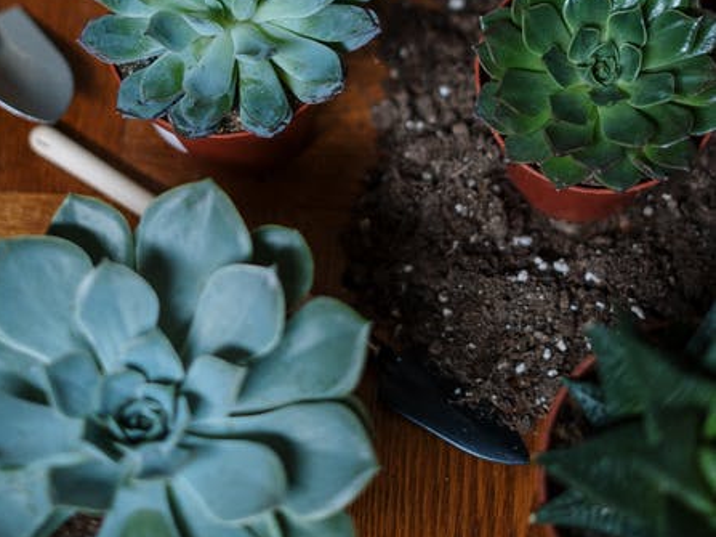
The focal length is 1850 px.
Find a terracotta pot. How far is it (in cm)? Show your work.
Pixel: (567, 196)
Edge pixels: (474, 85), (614, 213)
Size in pixels = √((614 - 474)² + (213 - 85)²) = 190 px
Real size ≈ 6.3 cm
Distance from the camera = focal length · real size / size in pixels = 1850 · 6.3 / 190 = 61.3 cm
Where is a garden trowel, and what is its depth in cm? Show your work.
Pixel: (394, 371)
Edge pixels: (34, 130), (524, 462)
Size in pixels = √((524 - 34)² + (462 - 130)²) = 592 px
Real size ≈ 19.2 cm
Distance from the camera = focal length · real size / size in pixels = 1850 · 19.2 / 592 = 60.0 cm
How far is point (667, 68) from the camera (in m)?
0.57
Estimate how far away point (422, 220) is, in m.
0.63
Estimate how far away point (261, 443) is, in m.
0.52
